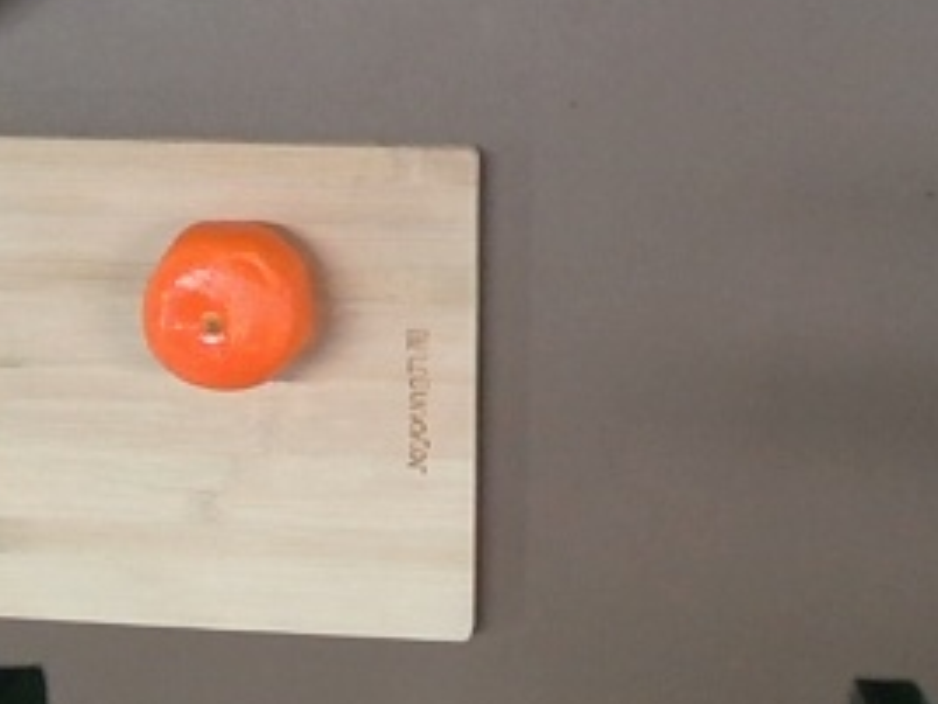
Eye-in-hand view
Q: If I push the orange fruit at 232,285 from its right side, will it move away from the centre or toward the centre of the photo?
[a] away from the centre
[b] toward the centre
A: a
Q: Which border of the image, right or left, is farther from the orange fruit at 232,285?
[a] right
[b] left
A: a
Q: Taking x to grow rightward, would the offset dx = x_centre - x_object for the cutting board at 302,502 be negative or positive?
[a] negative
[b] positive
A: b
